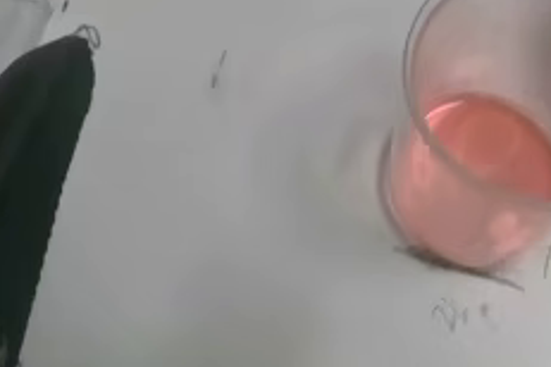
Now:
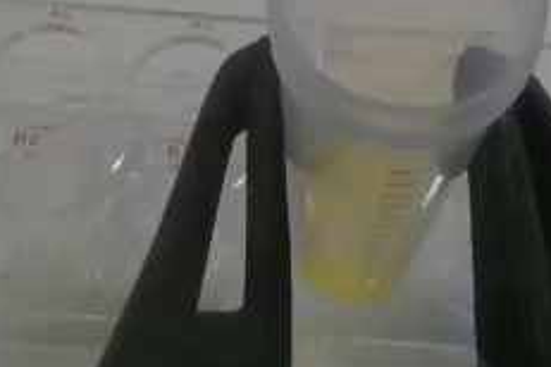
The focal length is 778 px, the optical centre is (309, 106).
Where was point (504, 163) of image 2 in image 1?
on the gripper
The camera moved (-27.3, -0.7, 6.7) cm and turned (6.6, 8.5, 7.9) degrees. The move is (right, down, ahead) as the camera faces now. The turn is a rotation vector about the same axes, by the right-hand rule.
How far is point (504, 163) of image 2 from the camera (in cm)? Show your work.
In image 1: it moves with the camera, so can't triangulate
Depth by eye ≈ 9.9 cm
